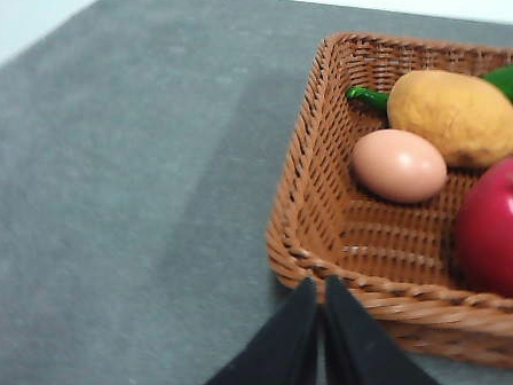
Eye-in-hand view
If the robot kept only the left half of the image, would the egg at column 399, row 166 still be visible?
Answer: no
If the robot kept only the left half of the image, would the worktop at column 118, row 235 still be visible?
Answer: yes
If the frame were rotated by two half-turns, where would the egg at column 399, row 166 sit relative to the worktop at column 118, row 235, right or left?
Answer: right
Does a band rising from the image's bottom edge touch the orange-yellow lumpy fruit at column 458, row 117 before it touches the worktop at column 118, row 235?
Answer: no
